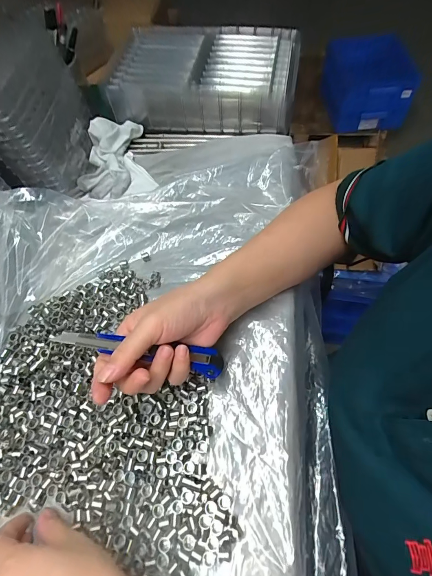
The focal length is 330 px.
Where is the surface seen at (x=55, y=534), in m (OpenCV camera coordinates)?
(-0.122, 0.186, 0.246)

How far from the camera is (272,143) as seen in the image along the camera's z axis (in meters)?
0.477

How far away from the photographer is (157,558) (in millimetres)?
255

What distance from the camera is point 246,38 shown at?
0.536m

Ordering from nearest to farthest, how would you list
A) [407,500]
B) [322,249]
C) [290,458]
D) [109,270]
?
[407,500] → [290,458] → [322,249] → [109,270]

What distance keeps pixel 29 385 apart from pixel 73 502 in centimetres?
12.0

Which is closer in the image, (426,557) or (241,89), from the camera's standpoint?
(426,557)

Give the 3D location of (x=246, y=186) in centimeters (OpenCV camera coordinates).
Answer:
(4.2, -13.8, 44.3)

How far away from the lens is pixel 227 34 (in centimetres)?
54.6

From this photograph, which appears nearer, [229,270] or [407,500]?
[407,500]

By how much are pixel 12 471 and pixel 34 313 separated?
159 millimetres

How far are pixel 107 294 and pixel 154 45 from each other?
0.446m

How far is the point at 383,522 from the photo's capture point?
8.52 inches

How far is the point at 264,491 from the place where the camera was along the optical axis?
273 millimetres

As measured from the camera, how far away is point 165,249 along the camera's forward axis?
41.5 cm

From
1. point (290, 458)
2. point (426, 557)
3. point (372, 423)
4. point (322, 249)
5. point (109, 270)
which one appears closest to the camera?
point (426, 557)

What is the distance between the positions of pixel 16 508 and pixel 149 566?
0.129 meters

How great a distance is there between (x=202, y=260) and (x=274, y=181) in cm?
15.4

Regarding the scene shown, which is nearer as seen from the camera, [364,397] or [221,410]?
[364,397]

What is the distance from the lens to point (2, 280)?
36.1cm

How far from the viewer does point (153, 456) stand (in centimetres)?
29.0

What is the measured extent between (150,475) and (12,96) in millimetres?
433

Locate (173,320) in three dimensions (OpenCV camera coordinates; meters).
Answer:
(-0.035, 0.026, 0.264)
